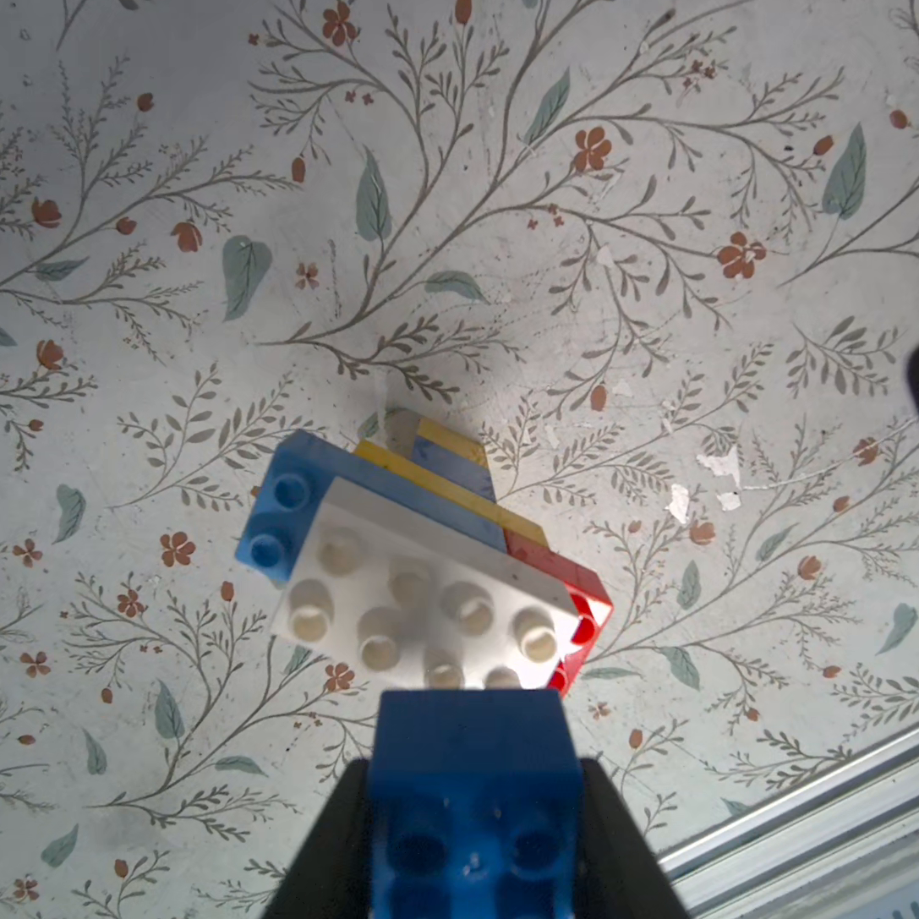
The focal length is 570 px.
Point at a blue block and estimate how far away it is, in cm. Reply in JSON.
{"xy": [477, 770], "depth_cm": 7.8}
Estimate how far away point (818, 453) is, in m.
0.264
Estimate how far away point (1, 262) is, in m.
0.234
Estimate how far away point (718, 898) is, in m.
0.324
